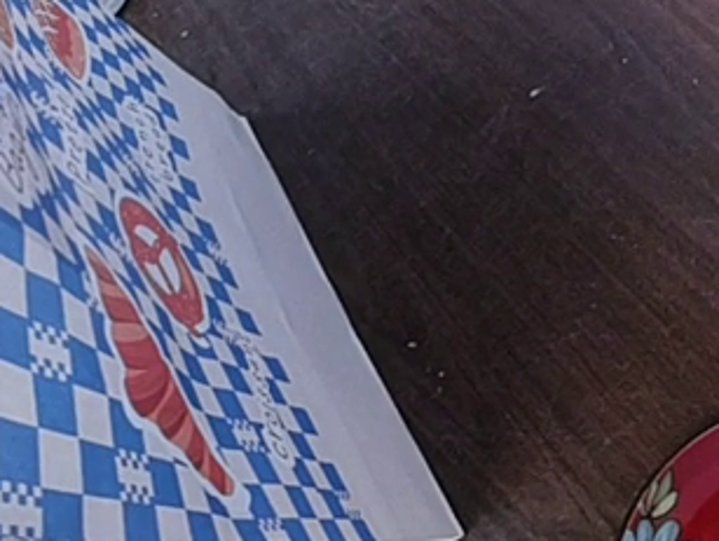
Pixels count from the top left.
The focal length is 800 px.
In camera coordinates, point 647,329 has a depth of 36 centimetres.
From the viewpoint of this photo, point 504,478 is 36 centimetres away.
Point 685,167 appears at a camera distance of 38 centimetres.
Looking through the camera, point 596,223 is about 38 centimetres away.
From the viewpoint of this photo, point 476,457 is 36 centimetres away.
The direct distance between point 596,223 and point 647,329 works out to 6 centimetres.
From the lens, point 621,251 is about 37 centimetres away.
